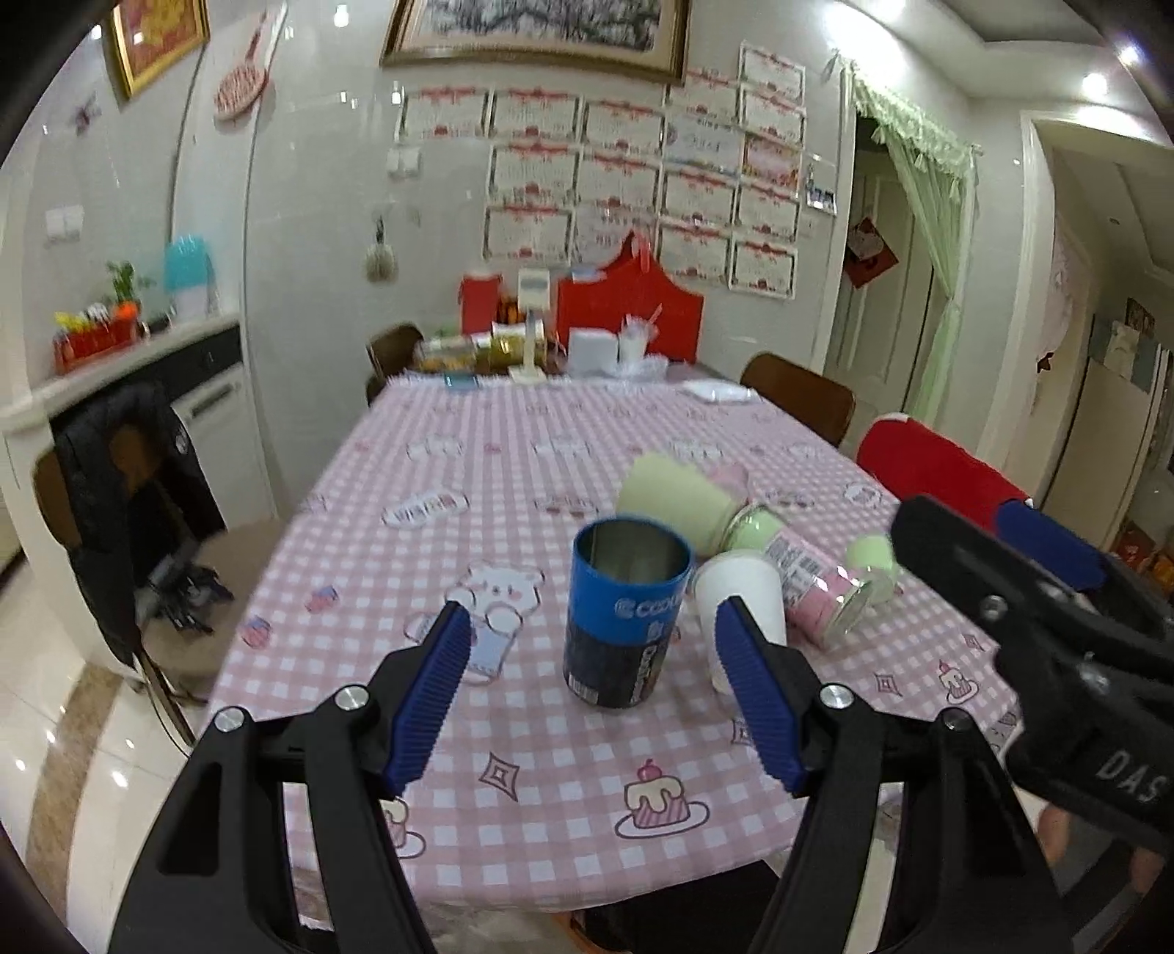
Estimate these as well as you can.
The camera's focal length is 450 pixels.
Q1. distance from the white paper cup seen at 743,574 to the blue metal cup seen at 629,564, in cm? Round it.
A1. about 9 centimetres

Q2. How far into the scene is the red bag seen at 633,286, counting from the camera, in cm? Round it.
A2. about 116 centimetres

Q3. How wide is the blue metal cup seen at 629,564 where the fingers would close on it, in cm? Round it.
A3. about 6 centimetres

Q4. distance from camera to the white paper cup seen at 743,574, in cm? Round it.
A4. about 31 centimetres

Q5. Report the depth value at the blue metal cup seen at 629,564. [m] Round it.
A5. about 0.28 metres

